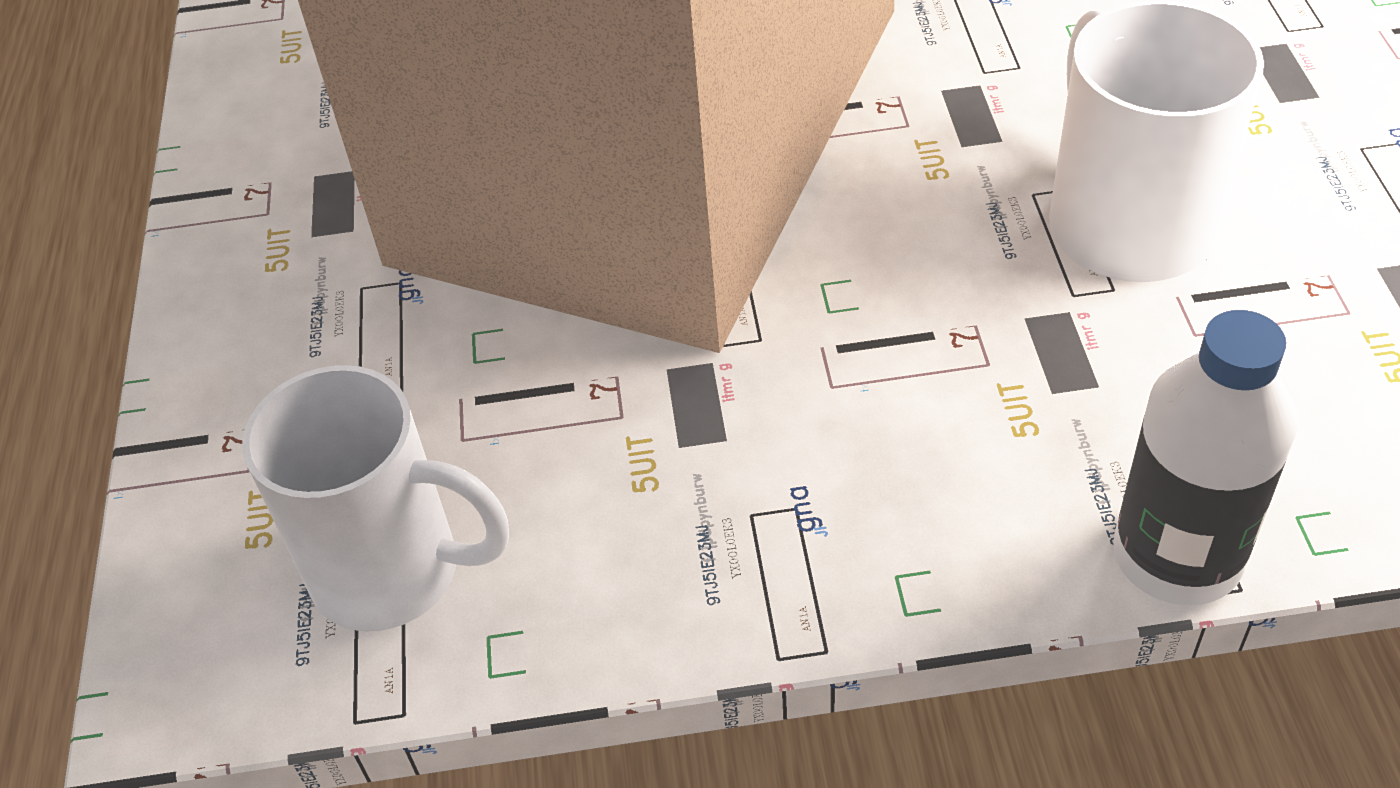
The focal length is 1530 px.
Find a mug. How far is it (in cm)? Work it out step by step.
Position in the image: (375, 521)
Edges: (281, 385), (440, 597)
Span in pixels = √((440 - 281)² + (597 - 385)²) = 265 px
Physical span ≈ 12.1 cm
Depth = focal length · physical span / span in pixels = 1530 · 12.1 / 265 = 69.9 cm
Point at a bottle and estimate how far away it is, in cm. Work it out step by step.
Position in the image: (1207, 463)
Edges: (1140, 433), (1278, 479)
Span in pixels = √((1278 - 1140)² + (479 - 433)²) = 145 px
Physical span ≈ 5.6 cm
Depth = focal length · physical span / span in pixels = 1530 · 5.6 / 145 = 59.1 cm
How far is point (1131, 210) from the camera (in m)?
0.765
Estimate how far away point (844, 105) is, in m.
0.902
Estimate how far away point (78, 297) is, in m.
2.121
